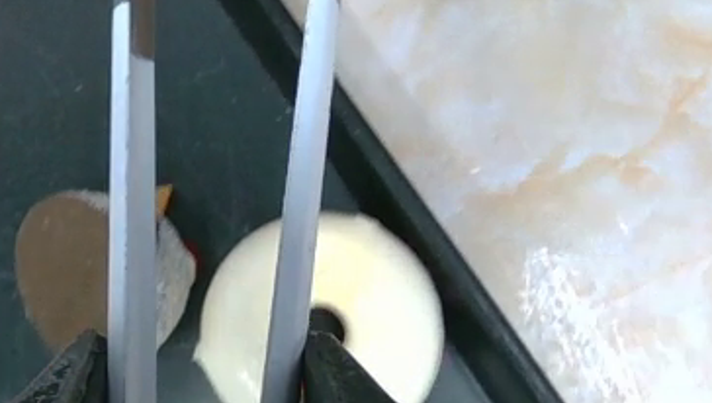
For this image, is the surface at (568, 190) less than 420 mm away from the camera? yes
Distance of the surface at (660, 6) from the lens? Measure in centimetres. 27.7 cm
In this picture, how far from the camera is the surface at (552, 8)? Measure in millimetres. 279 mm
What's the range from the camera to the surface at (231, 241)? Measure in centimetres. 27.2 cm
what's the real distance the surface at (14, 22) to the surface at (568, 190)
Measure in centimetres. 19.4 cm
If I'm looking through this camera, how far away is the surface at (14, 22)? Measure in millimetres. 287 mm
